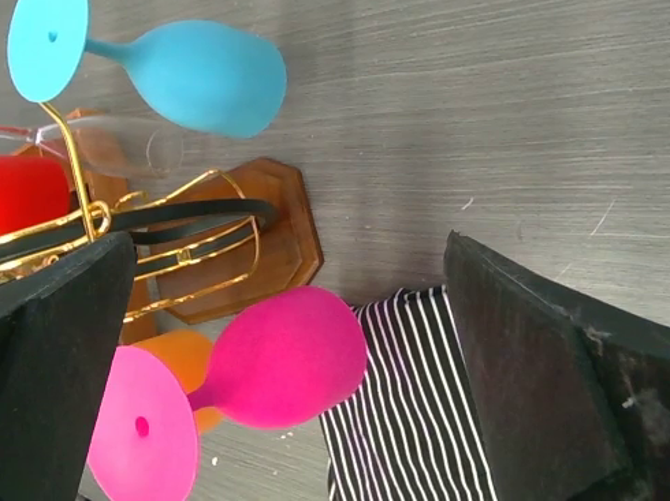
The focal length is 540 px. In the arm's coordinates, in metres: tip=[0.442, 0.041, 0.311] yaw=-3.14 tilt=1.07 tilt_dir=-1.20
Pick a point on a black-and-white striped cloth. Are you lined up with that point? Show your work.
Black-and-white striped cloth: at (404, 442)
Going straight down, the gripper lands at: (512, 233)
Gap right in the image ≈ -0.081 m
Gap up in the image ≈ -0.163 m
Image right, in the arm's axes = (cos(yaw), sin(yaw)) = (cos(-3.14), sin(-3.14)) = (-1.000, -0.002)
Image up, in the arm's axes = (-sin(yaw), cos(yaw)) = (0.002, -1.000)
Move = gap right × image right + gap up × image up = -0.081 × (-1.000, -0.002) + (-0.163) × (0.002, -1.000) = (0.081, 0.163) m
New position = tip + move = (0.442, 0.041) + (0.081, 0.163) = (0.523, 0.204) m
Distance to move = √(0.081² + 0.163²) = 0.182 m
Lined up (within 0.02 m)? 0.182 ≥ 0.02, so no
